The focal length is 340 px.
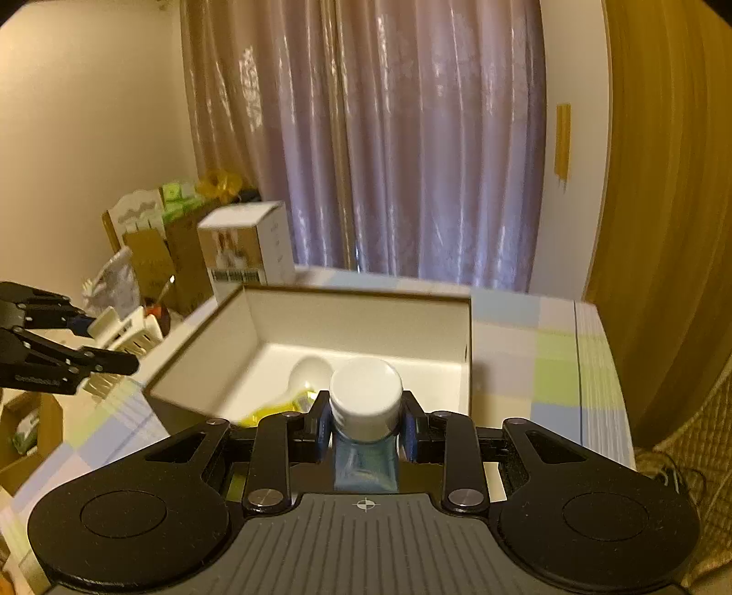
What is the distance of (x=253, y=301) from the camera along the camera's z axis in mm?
521

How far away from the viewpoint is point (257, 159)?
158.6 centimetres

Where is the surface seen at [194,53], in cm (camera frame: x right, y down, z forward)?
(-97.6, -149.6, 132.3)

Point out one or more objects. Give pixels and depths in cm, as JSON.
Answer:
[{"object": "spoon", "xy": [307, 372], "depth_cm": 46.6}, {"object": "blue tube", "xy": [366, 398], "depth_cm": 10.9}]

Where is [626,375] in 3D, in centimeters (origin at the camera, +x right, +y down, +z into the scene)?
(62.6, 14.0, 64.0)

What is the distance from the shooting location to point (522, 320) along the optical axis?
1.886 ft

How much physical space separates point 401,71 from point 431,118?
0.247m

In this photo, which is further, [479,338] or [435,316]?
[479,338]

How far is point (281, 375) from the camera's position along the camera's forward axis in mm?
501

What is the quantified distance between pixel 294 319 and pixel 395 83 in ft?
3.979

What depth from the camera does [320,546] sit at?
4.5 centimetres

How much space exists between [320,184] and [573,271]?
3.893 ft

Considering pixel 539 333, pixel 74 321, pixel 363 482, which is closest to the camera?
pixel 363 482

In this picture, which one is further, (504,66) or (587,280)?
(504,66)

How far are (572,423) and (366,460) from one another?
39.0 cm

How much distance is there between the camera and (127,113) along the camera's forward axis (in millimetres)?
1225

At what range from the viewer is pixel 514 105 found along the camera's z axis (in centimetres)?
106.8

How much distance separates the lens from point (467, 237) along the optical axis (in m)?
1.491
